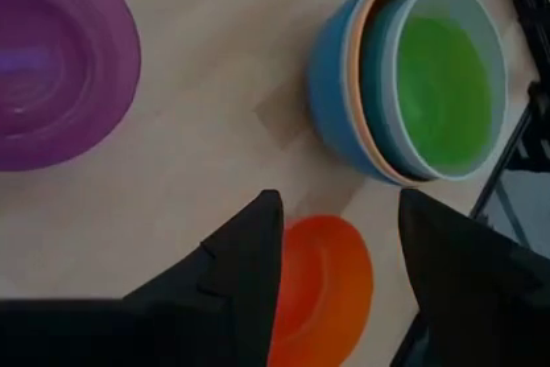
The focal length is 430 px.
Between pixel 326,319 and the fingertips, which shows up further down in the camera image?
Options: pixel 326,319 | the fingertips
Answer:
pixel 326,319
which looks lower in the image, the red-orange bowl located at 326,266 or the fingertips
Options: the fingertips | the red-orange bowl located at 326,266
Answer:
the red-orange bowl located at 326,266
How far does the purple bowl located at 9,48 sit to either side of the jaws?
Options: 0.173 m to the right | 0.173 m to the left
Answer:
0.173 m to the left
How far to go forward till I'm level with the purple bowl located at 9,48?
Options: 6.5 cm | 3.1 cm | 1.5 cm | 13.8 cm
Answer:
13.8 cm
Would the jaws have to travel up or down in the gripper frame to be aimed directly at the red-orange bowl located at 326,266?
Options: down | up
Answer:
down
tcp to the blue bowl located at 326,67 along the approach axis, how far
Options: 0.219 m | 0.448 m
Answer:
0.219 m
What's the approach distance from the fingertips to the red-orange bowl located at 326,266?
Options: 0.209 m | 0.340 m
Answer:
0.209 m
